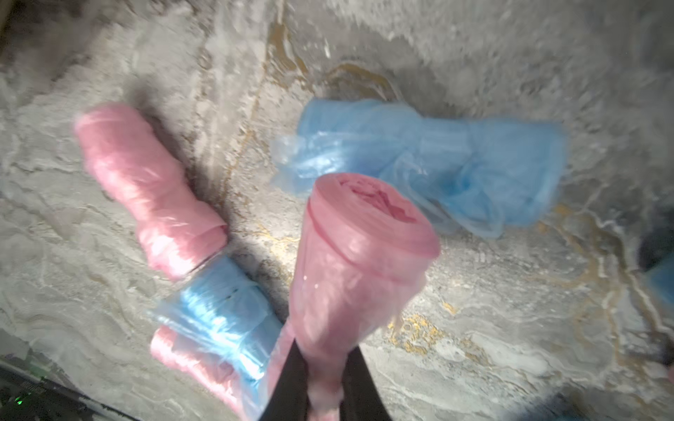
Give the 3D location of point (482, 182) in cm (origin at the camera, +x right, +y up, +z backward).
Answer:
(5.5, 0.8, -8.3)

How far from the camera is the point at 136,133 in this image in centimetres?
13.9

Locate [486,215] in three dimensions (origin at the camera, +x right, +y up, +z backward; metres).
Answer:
(0.059, -0.003, -0.087)

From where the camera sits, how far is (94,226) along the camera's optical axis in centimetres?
20.1

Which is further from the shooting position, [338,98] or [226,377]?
[226,377]

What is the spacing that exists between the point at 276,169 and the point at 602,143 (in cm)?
15.1

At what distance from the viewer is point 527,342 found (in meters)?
0.124

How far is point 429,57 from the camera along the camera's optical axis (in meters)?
0.107

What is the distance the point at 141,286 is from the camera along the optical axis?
8.01 inches

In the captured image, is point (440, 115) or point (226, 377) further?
point (226, 377)

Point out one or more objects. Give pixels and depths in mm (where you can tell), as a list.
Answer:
- pink roll (364, 248)
- crumpled blue roll (420, 160): 87 mm

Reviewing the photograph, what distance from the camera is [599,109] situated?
0.312 feet

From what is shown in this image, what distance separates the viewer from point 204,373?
15.7 centimetres

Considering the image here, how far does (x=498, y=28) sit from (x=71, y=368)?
0.480 m

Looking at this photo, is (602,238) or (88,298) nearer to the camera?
(602,238)

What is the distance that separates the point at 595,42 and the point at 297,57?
12.4 centimetres

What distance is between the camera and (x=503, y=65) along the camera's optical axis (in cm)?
10.0

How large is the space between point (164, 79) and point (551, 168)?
7.82 inches
